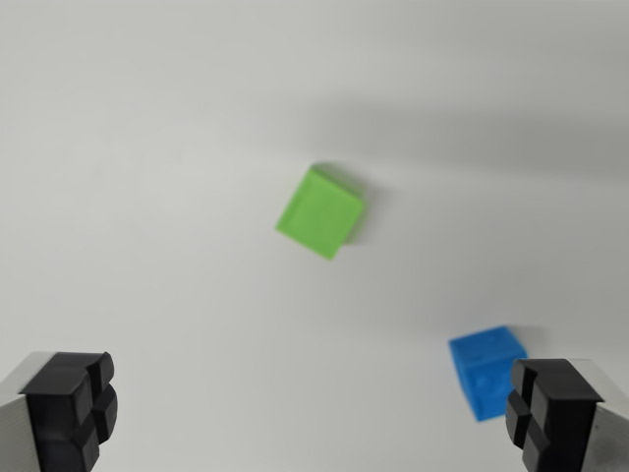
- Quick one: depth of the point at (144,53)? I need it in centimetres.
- 42.2cm.
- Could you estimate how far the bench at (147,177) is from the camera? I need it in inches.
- 17.5in.
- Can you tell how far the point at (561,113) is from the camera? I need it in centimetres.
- 42.1cm.
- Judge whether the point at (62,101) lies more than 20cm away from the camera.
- Yes.
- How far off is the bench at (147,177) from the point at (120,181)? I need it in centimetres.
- 2.5cm.
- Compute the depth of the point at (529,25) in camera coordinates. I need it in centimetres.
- 40.8cm.
